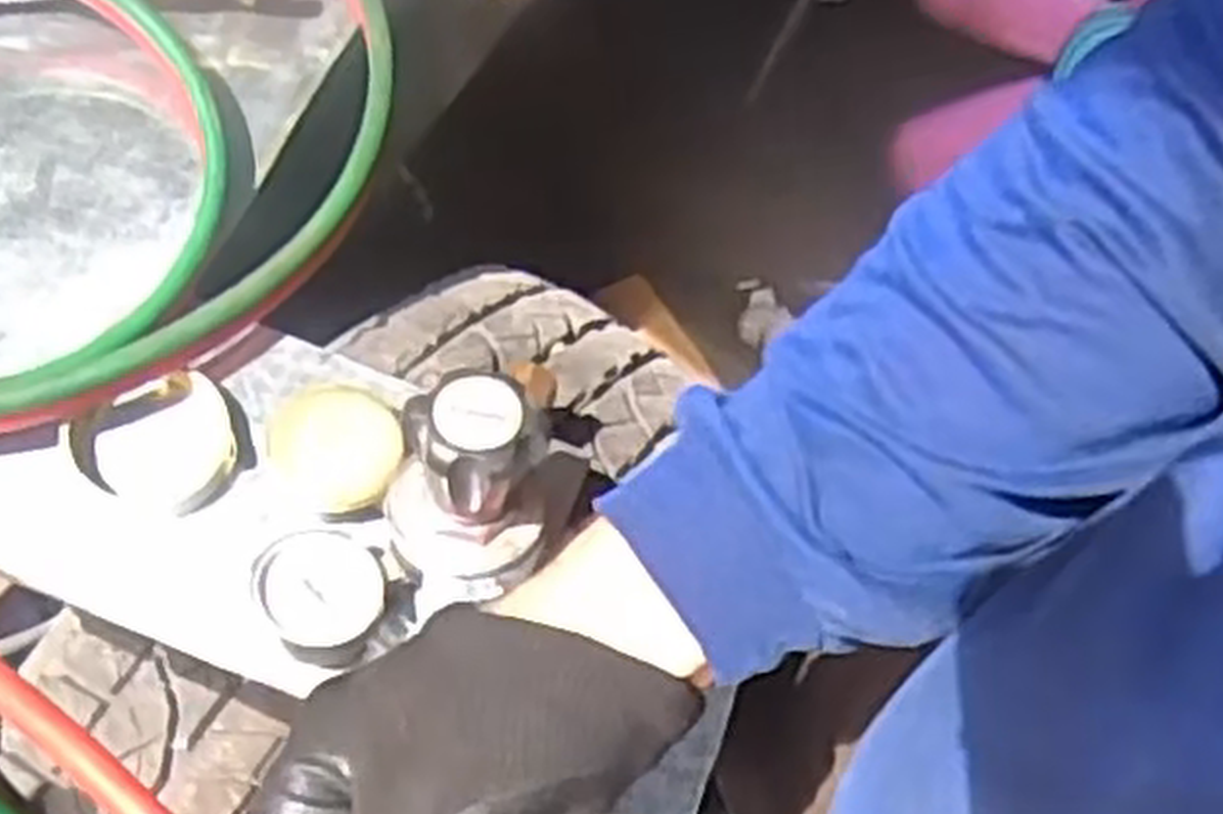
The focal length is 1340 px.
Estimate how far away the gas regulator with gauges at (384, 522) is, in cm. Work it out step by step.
Edges: (261, 470), (555, 470)
Real size ≈ 13.2 cm
Apparent size = 555 - 261 = 294 px
Depth = focal length × real size / apparent size = 1340 × 13.2 / 294 = 60.2 cm
